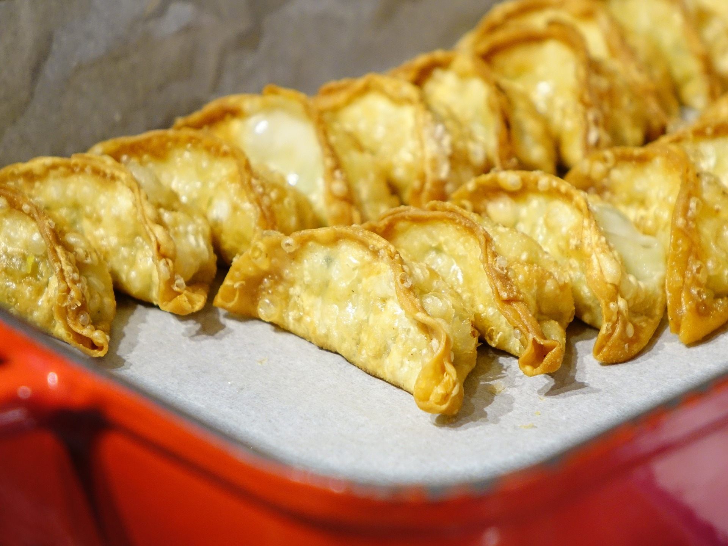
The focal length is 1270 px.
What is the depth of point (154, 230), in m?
0.387
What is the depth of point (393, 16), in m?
0.535
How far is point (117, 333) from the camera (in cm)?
39.1
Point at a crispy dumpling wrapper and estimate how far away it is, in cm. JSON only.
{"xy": [359, 307], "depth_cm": 37.3}
